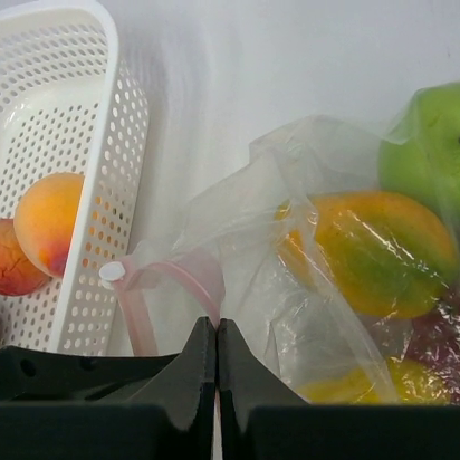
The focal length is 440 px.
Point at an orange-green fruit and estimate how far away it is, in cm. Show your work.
Position in the image: (387, 251)
Edge pixels: (317, 221), (447, 287)
Apparent size = √((447 − 317)² + (287 − 221)²) = 146 px
Physical size ≈ 7.4 cm
Distance = focal length × physical size / apparent size = 440 × 7.4 / 146 = 22.3 cm
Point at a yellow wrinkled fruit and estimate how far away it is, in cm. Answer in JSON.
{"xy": [417, 385], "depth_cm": 22.7}
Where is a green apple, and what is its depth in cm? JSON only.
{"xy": [459, 151], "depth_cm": 22.1}
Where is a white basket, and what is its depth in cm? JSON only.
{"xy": [30, 95], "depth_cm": 45.4}
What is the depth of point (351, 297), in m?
0.23
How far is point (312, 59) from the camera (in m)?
0.34
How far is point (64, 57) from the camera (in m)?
0.40
